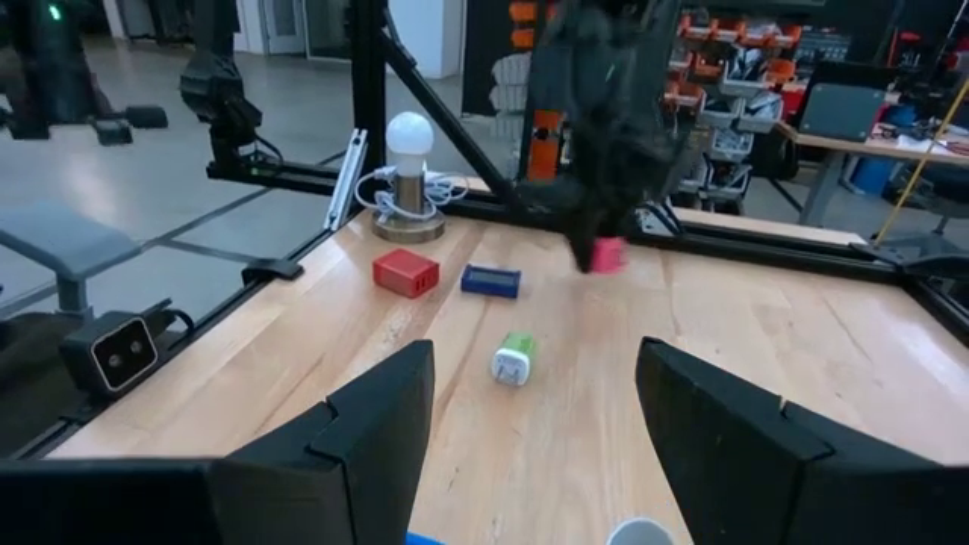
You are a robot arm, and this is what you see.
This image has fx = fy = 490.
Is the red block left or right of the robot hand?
left
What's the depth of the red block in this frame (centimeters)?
50 centimetres
